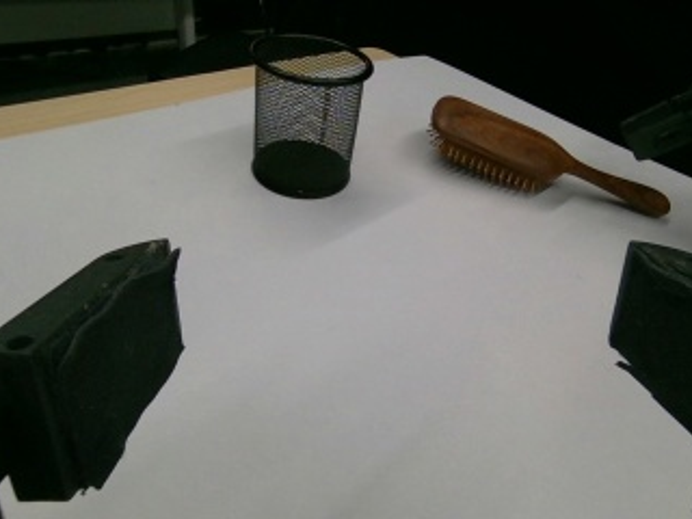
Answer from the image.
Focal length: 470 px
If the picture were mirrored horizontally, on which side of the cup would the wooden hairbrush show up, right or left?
Left
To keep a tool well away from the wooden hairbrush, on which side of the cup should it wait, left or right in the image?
Left
